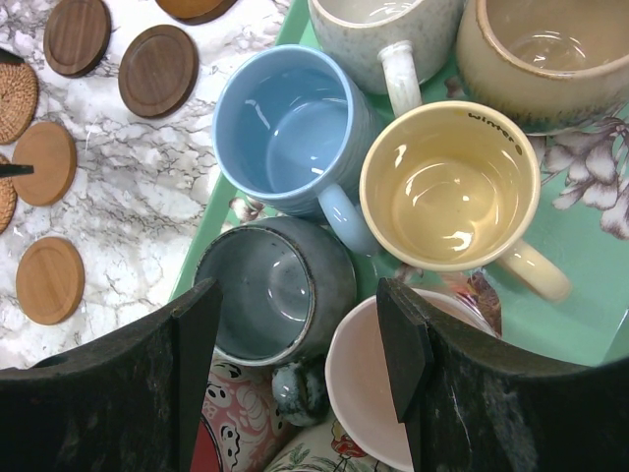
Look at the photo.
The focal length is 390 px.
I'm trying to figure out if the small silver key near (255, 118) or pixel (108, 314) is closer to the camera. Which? small silver key not found
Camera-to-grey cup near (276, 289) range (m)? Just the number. 0.299
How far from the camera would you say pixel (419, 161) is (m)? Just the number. 0.249
